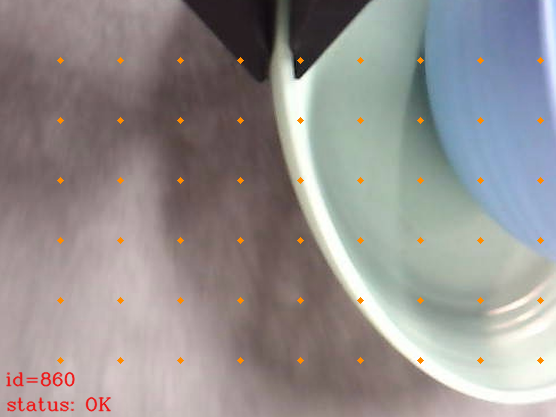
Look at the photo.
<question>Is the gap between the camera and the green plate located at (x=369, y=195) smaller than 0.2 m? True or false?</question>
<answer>true</answer>
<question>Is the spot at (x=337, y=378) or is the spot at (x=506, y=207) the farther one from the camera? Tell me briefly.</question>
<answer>That would be the spot at (x=337, y=378).</answer>
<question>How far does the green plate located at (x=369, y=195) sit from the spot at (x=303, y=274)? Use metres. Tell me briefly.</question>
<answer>Just about 0.034 m.</answer>
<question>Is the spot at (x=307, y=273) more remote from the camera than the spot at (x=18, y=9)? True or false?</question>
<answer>true</answer>
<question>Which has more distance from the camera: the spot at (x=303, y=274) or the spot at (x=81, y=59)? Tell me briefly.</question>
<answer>That's the spot at (x=303, y=274).</answer>
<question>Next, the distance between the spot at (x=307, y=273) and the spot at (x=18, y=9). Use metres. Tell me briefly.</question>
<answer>I'd say 0.110 m.</answer>
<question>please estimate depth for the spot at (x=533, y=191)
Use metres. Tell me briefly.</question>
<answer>0.118 m, roughly.</answer>
